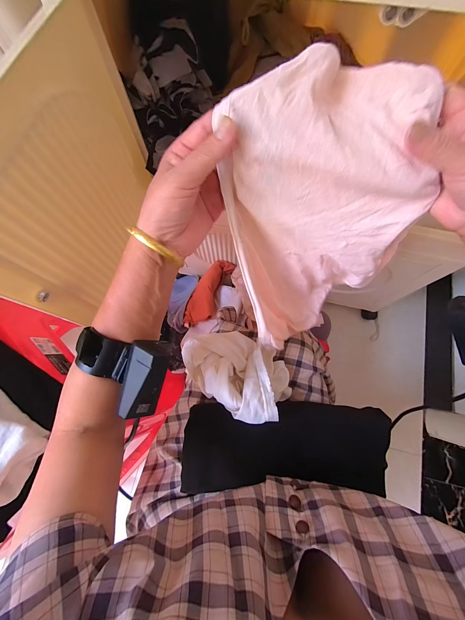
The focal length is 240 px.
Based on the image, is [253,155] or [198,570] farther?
[253,155]

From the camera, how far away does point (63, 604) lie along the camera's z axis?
4.85 inches

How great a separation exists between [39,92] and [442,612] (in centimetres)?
46.8

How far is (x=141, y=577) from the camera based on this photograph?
0.142 m

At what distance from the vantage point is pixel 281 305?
1.097 feet

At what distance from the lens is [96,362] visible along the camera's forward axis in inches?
8.20

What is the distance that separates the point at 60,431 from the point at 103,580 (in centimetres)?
11.4

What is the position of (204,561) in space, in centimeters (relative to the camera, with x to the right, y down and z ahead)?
(-1.8, 16.1, 15.2)

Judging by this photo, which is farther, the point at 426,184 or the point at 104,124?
the point at 104,124

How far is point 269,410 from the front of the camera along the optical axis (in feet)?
0.960

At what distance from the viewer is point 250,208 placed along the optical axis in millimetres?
236

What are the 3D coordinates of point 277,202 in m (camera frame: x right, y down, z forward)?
(0.043, -0.101, 0.224)

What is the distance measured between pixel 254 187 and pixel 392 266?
17.53 inches

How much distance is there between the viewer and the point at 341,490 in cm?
23.5

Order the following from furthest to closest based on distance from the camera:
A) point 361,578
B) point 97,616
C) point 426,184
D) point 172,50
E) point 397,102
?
point 172,50 > point 426,184 > point 397,102 > point 361,578 > point 97,616

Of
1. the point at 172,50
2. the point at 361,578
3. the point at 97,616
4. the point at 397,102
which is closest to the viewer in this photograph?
the point at 97,616

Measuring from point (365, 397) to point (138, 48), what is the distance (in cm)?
90.7

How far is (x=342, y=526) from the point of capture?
0.186 meters

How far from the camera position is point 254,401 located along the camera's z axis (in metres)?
0.291

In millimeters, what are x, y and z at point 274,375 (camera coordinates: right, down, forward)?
(61, 94, 344)

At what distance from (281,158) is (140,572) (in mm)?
294

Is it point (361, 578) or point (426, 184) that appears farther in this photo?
point (426, 184)

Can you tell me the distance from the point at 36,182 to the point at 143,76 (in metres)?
0.206
